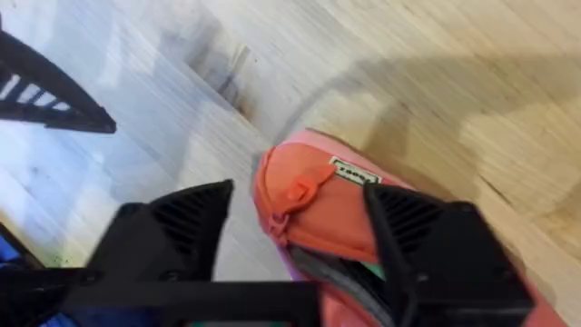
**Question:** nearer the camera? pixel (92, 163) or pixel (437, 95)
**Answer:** pixel (437, 95)

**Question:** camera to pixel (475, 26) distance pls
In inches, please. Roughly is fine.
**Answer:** 9 inches

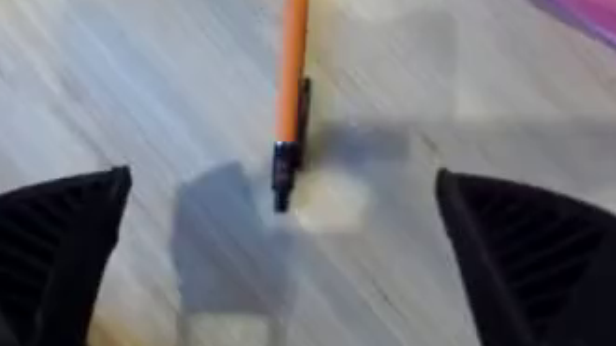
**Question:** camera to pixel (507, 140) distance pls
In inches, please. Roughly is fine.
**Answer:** 13 inches

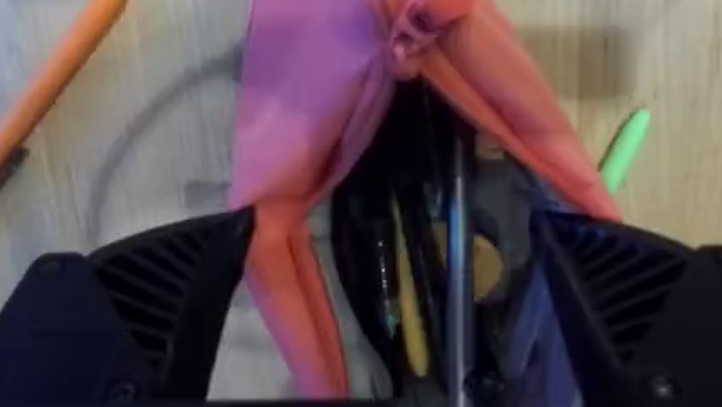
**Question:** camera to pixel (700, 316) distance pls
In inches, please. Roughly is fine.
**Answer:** 6 inches

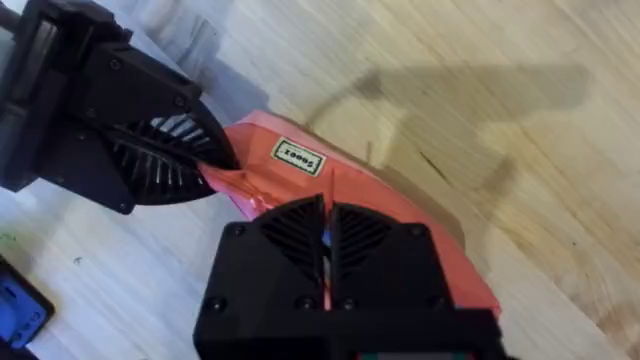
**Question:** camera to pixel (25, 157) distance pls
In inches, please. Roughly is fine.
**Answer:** 7 inches

